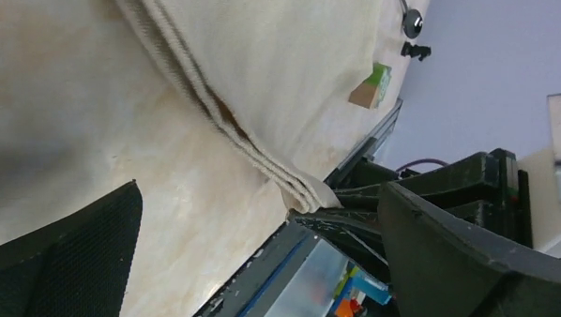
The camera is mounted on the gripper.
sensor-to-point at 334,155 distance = 493 mm
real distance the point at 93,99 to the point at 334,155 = 380 mm
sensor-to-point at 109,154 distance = 152 mm
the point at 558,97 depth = 179 mm
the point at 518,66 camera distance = 738 mm
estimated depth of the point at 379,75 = 479 mm
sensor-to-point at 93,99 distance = 135 mm
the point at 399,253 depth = 130 mm
